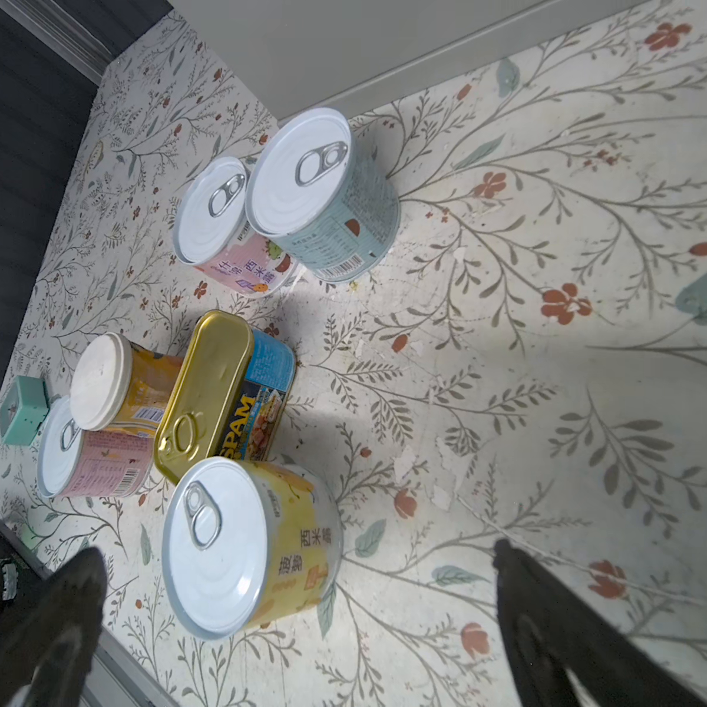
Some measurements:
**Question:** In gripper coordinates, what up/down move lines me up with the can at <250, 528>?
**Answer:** down 0.062 m

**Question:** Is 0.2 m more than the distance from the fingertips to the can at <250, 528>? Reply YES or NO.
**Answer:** YES

